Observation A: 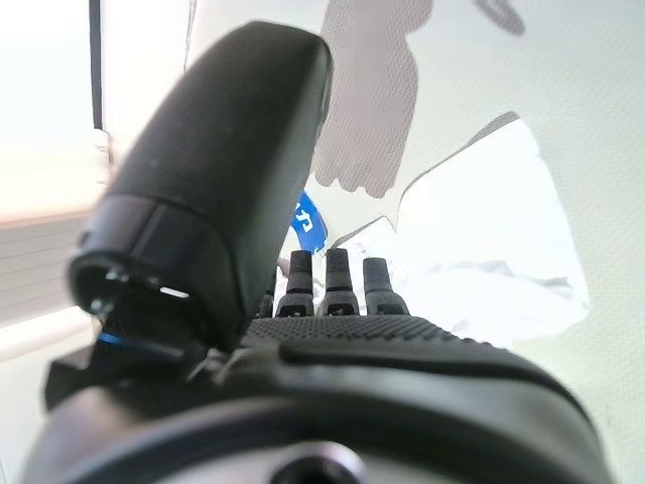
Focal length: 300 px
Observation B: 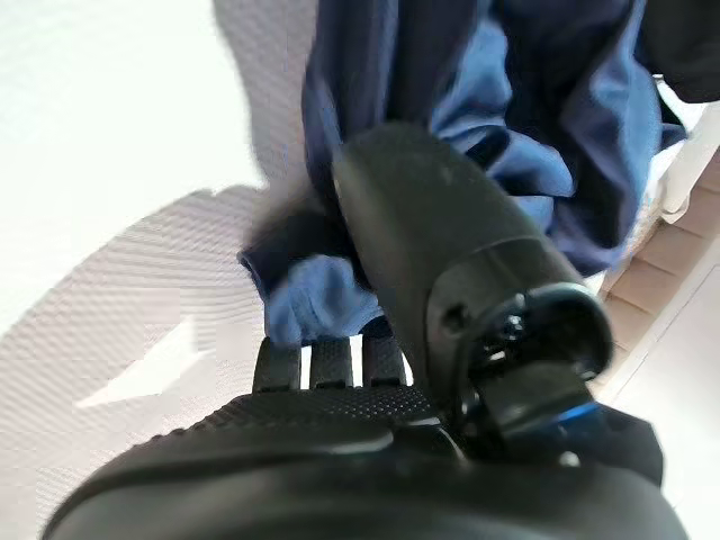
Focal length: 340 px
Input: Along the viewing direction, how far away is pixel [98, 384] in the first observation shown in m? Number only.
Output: 0.055
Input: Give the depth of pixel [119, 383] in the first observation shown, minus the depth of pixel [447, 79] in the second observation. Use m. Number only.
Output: -0.034
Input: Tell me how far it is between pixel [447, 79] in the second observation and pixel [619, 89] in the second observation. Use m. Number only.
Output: 0.057
